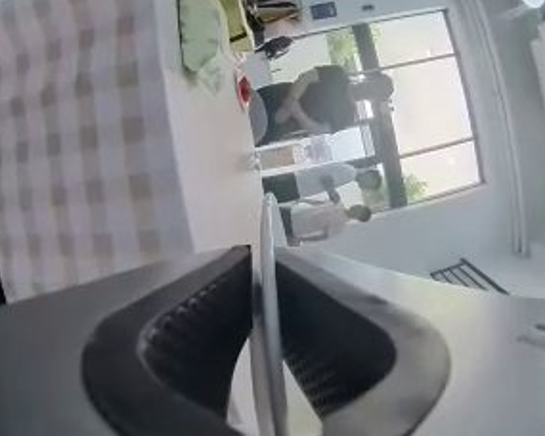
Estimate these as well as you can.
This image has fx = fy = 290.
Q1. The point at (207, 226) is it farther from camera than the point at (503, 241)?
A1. No.

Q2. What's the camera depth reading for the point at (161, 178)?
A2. 1.1 feet.

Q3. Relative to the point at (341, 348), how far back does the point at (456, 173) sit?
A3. 15.0 feet.

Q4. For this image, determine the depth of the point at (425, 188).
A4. 15.7 feet.

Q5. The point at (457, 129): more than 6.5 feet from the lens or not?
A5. Yes.

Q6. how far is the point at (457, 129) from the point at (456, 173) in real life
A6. 2.5 feet.

